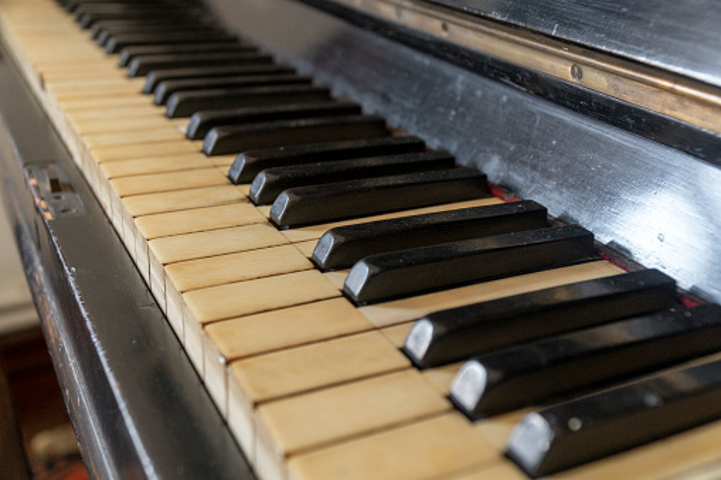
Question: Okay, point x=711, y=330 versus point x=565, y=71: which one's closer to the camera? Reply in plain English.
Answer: Point x=711, y=330 is closer.

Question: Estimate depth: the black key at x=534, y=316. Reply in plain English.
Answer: The depth is 318 millimetres.

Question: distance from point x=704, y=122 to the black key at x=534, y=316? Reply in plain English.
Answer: Around 70 millimetres.

